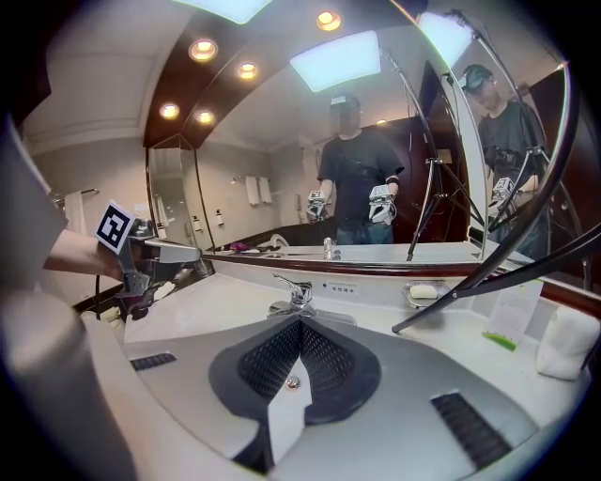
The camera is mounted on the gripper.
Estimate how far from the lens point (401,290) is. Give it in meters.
0.301 m.
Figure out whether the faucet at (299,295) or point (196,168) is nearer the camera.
The faucet at (299,295).
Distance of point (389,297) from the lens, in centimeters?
32.3 cm.
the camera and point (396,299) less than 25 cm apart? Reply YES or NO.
NO.
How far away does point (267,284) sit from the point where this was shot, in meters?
0.575 m.
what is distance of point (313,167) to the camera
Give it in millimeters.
2000 mm.
